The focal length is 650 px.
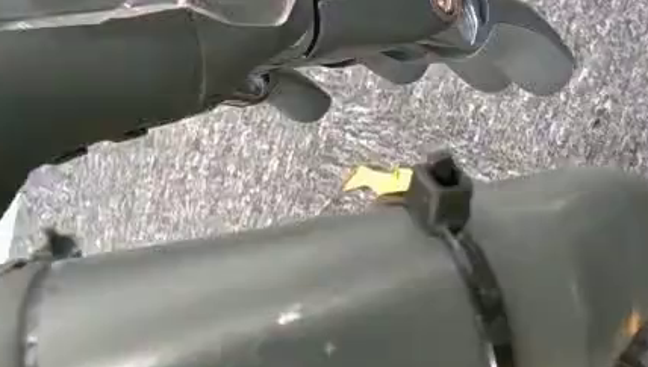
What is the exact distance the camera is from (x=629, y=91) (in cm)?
55.8

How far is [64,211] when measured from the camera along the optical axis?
3.499ft

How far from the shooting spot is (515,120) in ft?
2.048

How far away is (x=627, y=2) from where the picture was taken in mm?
560

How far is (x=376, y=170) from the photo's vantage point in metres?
0.726

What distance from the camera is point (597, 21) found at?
576 mm

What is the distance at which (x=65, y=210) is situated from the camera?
3.488 feet

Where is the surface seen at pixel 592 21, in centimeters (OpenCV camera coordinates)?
(24.6, -14.8, 57.9)

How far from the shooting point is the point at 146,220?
95.5 cm

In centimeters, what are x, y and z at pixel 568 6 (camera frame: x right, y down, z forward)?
(22.8, -16.4, 59.4)

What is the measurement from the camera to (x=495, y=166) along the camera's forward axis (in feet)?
2.098

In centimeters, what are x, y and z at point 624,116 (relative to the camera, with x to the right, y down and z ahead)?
(27.0, -6.2, 56.0)
